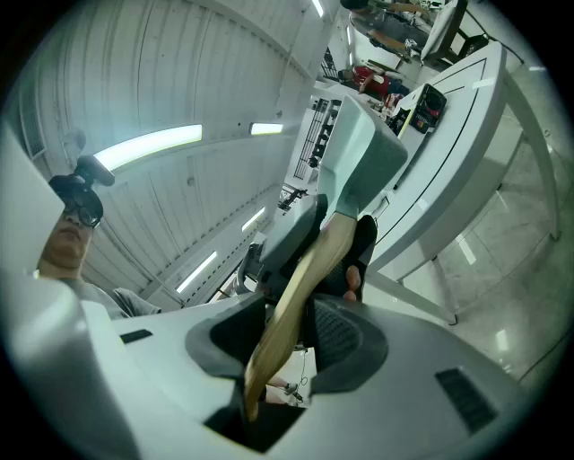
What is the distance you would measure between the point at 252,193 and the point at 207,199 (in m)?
1.63

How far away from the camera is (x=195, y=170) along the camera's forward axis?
5.711 feet

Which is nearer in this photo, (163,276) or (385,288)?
(385,288)

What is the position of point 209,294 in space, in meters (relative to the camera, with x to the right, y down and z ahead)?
(-2.268, 1.929, 3.450)

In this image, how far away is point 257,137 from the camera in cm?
240.2

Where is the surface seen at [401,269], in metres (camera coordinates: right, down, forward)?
(0.440, 0.160, 0.420)

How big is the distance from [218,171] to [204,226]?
118.3cm

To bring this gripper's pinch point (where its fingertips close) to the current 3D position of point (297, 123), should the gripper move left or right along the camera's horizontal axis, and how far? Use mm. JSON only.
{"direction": "right", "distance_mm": 326}

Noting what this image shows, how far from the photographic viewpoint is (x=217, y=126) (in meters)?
1.62

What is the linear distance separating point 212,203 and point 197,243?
2.944 ft

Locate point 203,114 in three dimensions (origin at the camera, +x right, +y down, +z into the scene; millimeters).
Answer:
(-1101, -1499, 1306)

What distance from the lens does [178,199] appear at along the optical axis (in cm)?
171.2

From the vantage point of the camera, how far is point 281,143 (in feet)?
11.91

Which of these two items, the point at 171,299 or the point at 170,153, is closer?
the point at 170,153

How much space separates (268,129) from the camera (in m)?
2.25

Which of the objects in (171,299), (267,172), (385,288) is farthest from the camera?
(267,172)

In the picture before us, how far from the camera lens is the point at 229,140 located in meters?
1.78

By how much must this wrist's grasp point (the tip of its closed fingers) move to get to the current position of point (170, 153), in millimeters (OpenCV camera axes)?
(-1238, -862, 978)

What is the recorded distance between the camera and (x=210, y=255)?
8.570ft

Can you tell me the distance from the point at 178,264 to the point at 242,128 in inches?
110.82

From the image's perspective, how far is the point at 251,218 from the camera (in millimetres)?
3751

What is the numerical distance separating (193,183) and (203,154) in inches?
18.99

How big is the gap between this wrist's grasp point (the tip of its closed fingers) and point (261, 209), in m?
4.07

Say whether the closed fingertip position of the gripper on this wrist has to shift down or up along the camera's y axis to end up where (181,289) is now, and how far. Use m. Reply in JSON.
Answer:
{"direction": "down", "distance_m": 1.095}

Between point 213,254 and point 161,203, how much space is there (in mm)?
1543

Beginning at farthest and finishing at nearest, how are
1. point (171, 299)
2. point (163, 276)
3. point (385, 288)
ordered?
point (171, 299), point (163, 276), point (385, 288)

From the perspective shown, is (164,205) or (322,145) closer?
(164,205)
